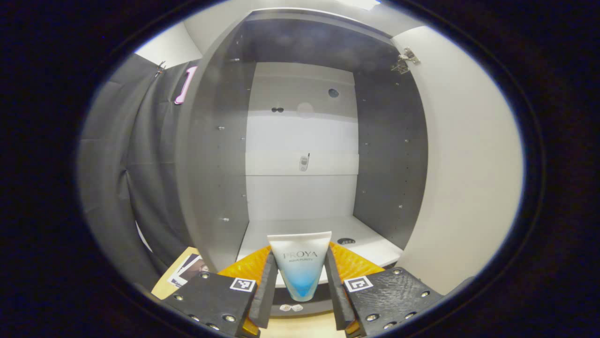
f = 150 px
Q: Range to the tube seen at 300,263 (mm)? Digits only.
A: 109
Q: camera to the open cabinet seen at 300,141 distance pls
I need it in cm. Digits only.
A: 39
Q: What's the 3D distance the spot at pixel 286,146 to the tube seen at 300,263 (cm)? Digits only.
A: 32
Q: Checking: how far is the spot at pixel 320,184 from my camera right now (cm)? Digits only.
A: 41
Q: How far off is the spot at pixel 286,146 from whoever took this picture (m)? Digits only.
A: 0.38
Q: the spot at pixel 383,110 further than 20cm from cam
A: Yes
